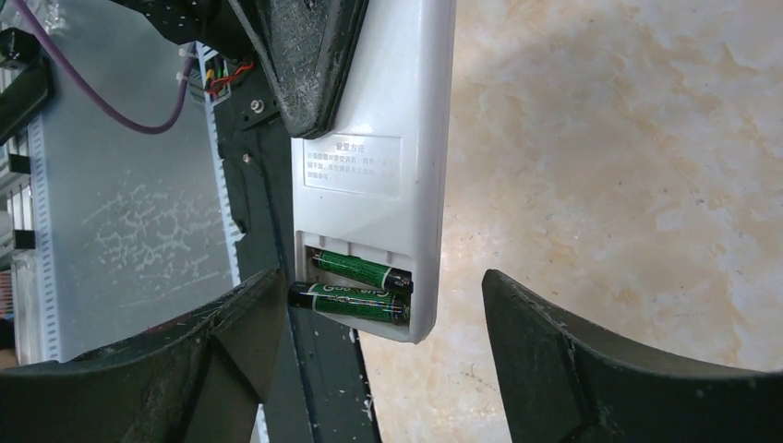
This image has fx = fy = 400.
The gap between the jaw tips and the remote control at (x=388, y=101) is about 67 mm.
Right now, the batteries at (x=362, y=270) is 19 mm from the gripper tips.
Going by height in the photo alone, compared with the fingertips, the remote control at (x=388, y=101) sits higher.
